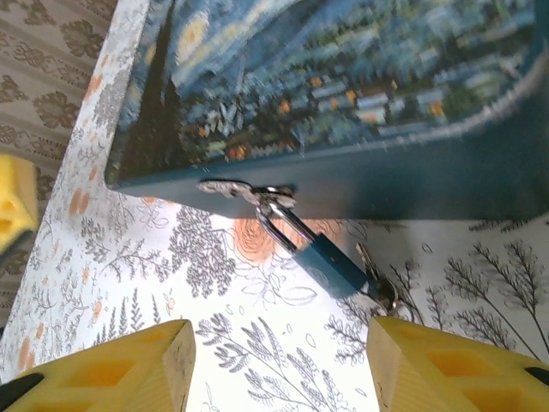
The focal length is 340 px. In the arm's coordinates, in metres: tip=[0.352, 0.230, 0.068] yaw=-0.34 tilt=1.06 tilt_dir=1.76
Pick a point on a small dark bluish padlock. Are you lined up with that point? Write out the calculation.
Small dark bluish padlock: at (328, 263)
Where the gripper would land if it went straight down: (373, 336)
Gap right in the image ≈ 0.005 m (measured in the arm's xy plane; from this camera angle, the point appears left of the landing spot)
Gap up in the image ≈ 0.023 m
Image right, in the arm's axes = (cos(yaw), sin(yaw)) = (cos(-0.34), sin(-0.34)) = (0.943, -0.333)
Image up, in the arm's axes = (-sin(yaw), cos(yaw)) = (0.333, 0.943)
Move = gap right * image right + gap up * image up = 0.005 * (0.943, -0.333) + 0.023 * (0.333, 0.943) = (0.012, 0.020) m
Target = tip + move = (0.352, 0.230) + (0.012, 0.020) = (0.364, 0.250) m
Distance to move = sqrt(0.012^2 + 0.020^2) = 0.023 m
Lined up (within 0.02 m)? 0.023 >= 0.02, so no
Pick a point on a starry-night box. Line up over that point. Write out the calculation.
Starry-night box: at (344, 77)
Where the gripper would land if it went straight down: (373, 336)
Gap right in the image ≈ 0.041 m (measured in the arm's xy plane; from this camera angle, the point appears left of the landing spot)
Gap up in the image ≈ 0.050 m
Image right, in the arm's axes = (cos(yaw), sin(yaw)) = (cos(-0.34), sin(-0.34)) = (0.943, -0.333)
Image up, in the arm's axes = (-sin(yaw), cos(yaw)) = (0.333, 0.943)
Move = gap right * image right + gap up * image up = 0.041 * (0.943, -0.333) + 0.050 * (0.333, 0.943) = (0.055, 0.033) m
Target = tip + move = (0.352, 0.230) + (0.055, 0.033) = (0.407, 0.263) m
Distance to move = sqrt(0.055^2 + 0.033^2) = 0.064 m
Already lined up (within 0.02 m)? 0.064 >= 0.02, so no
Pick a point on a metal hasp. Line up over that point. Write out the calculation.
Metal hasp: at (249, 192)
Where the gripper would land if it went straight down: (373, 336)
Gap right in the image ≈ -0.005 m
Gap up in the image ≈ 0.043 m
Image right, in the arm's axes = (cos(yaw), sin(yaw)) = (cos(-0.34), sin(-0.34)) = (0.943, -0.333)
Image up, in the arm's axes = (-sin(yaw), cos(yaw)) = (0.333, 0.943)
Move = gap right * image right + gap up * image up = -0.005 * (0.943, -0.333) + 0.043 * (0.333, 0.943) = (0.010, 0.042) m
Target = tip + move = (0.352, 0.230) + (0.010, 0.042) = (0.362, 0.272) m
Distance to move = sqrt(0.010^2 + 0.042^2) = 0.043 m
Already lined up (within 0.02 m)? 0.043 >= 0.02, so no
